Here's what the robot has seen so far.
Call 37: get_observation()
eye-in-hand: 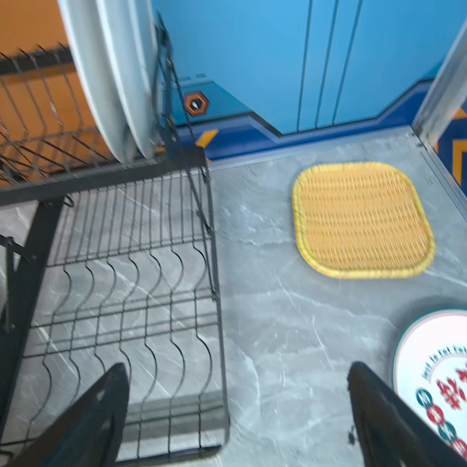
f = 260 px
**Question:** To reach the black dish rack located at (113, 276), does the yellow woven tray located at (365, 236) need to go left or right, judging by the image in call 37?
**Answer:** left

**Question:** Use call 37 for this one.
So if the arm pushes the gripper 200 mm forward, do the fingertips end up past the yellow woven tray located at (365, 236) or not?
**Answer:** no

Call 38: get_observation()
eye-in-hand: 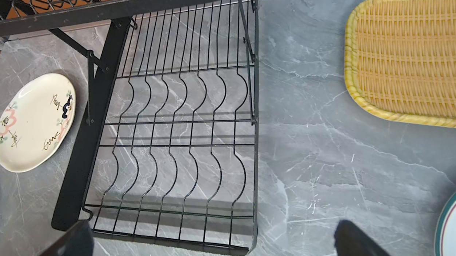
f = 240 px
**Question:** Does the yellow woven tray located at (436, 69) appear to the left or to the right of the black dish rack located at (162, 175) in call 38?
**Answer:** right

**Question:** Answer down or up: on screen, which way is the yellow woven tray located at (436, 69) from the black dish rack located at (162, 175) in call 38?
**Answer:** up

